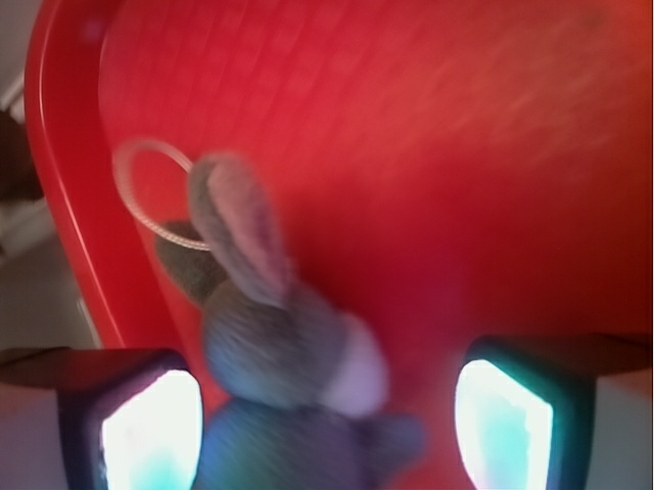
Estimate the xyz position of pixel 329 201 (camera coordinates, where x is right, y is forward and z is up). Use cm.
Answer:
(0.5, 8.6, 1.2)

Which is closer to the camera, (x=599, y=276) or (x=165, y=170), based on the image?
(x=599, y=276)

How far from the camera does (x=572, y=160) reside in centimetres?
6.7

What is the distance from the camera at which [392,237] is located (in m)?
0.083

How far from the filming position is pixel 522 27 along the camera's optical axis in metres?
0.065

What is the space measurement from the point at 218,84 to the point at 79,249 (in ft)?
0.194

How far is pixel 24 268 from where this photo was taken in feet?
0.485

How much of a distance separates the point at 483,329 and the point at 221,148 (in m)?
0.083

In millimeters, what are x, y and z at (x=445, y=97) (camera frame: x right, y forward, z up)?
(30, 73, 34)

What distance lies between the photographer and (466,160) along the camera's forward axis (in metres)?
0.074

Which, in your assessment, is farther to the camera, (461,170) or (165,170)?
(165,170)

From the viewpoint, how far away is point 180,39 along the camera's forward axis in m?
0.090

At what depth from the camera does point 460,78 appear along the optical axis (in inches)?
2.79

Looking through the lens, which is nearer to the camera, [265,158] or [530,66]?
[530,66]

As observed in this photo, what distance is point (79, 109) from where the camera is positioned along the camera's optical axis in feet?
0.303

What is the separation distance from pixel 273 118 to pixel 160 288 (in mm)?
62

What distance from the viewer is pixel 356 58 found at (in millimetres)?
77

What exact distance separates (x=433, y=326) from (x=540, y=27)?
0.071 m

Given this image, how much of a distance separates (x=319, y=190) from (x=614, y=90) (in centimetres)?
6.8

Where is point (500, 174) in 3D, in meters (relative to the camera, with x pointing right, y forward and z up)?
(0.042, 0.072, 0.017)
